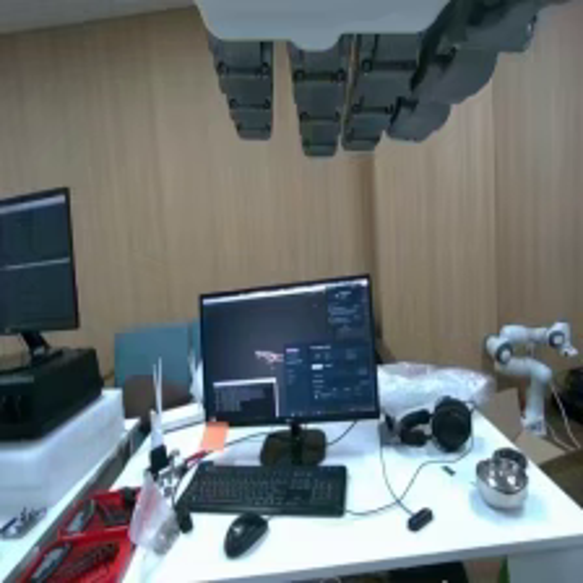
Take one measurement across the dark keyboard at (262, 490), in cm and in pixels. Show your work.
Actual span ≈ 43.1 cm
Edge pixels: (188, 489), (345, 492)
Apparent span = √((345 - 188)² + (492 - 489)²) = 157 px
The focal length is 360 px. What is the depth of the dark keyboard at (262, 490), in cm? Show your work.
Distance = focal length × actual span / apparent span = 360 × 43.1 / 157 = 98.8 cm
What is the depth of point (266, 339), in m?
1.124
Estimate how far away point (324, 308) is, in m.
1.102
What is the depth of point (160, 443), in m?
1.189
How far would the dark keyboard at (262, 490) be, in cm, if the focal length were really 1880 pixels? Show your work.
Distance = focal length × actual span / apparent span = 1880 × 43.1 / 157 = 516.1 cm
